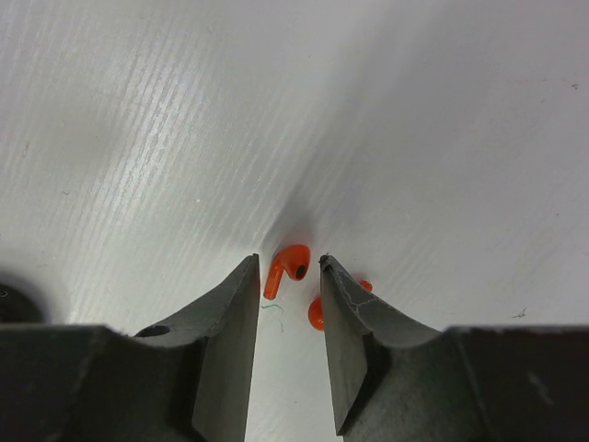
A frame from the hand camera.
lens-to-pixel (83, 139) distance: 14.1 cm
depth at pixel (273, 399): 19.4 cm
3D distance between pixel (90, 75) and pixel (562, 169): 19.6 cm
